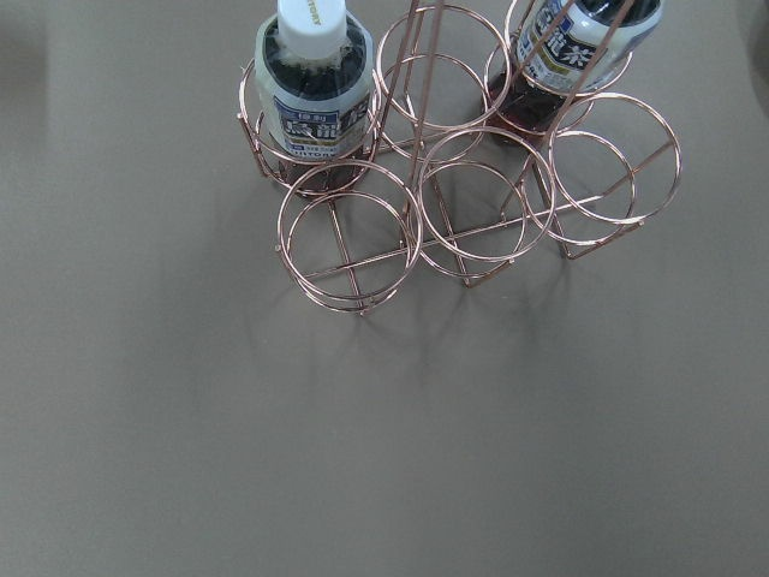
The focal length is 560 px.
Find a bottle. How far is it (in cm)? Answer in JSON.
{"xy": [314, 81], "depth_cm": 27.4}
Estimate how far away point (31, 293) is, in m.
0.423
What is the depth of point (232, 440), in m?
0.418
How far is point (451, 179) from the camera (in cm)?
46.5
